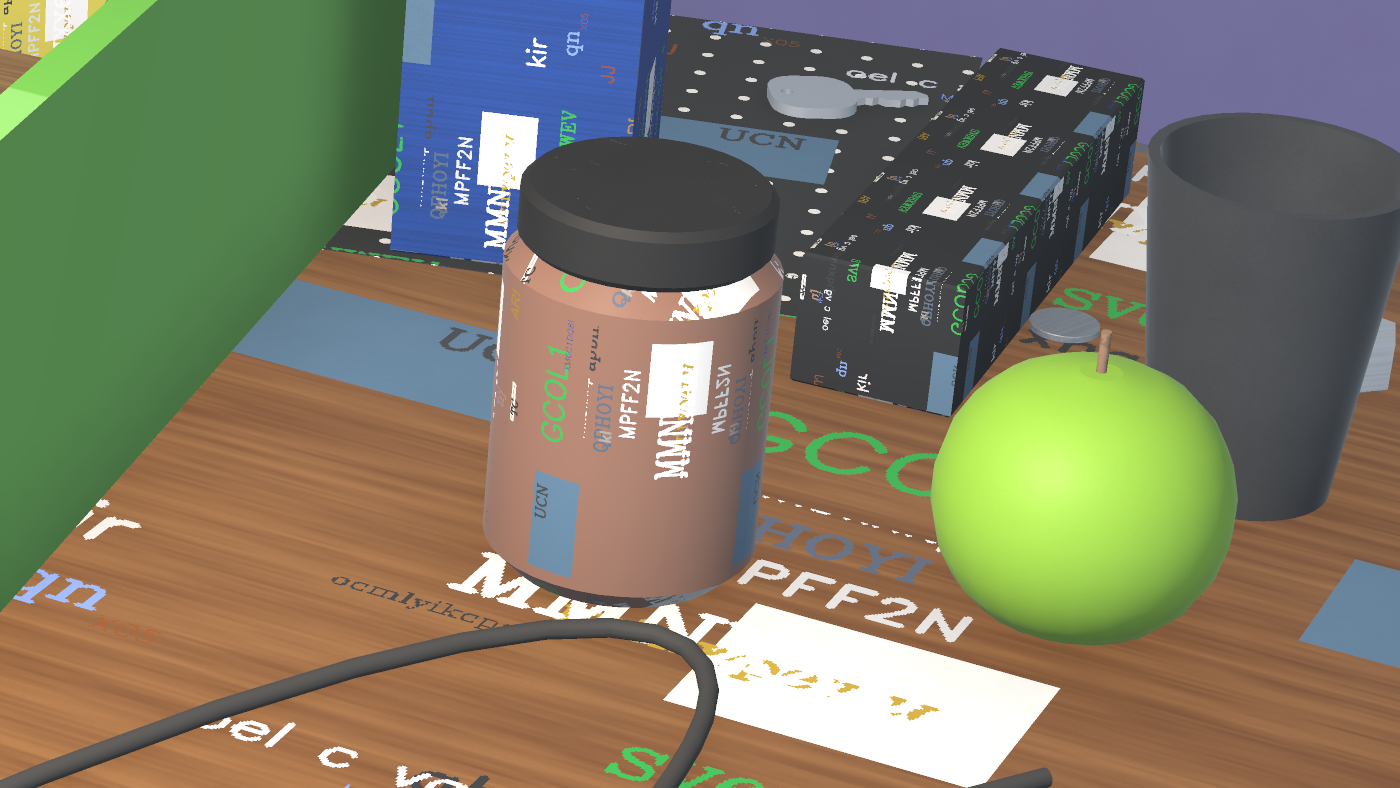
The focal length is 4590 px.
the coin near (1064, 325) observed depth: 125 cm.
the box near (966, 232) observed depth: 121 cm.
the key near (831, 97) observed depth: 138 cm.
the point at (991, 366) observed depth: 123 cm.
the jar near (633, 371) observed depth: 105 cm.
